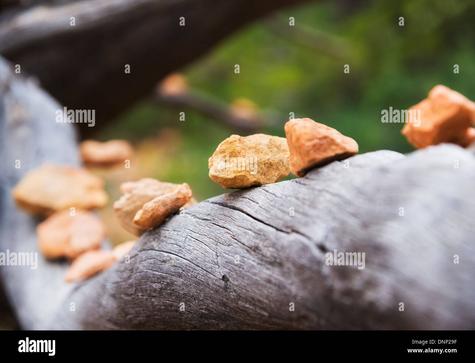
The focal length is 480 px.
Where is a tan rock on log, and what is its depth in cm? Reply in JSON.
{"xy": [59, 190], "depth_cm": 31.4}
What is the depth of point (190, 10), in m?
0.421
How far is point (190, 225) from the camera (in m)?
0.210
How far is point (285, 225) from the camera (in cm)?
18.1
